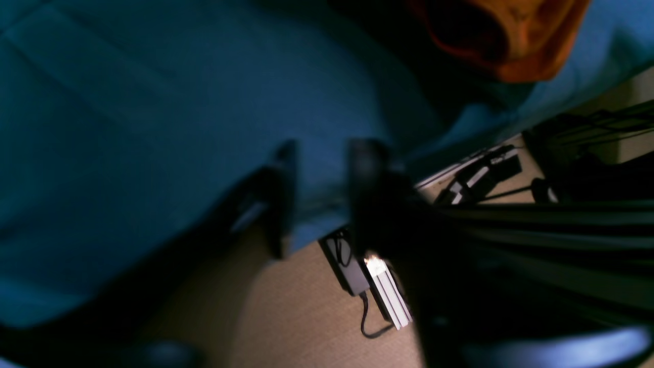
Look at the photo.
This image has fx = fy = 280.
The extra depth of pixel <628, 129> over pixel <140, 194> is 632 mm.
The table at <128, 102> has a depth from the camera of 168 mm.
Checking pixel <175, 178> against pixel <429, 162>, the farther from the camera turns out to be pixel <429, 162>.
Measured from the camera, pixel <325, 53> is 190 mm away.
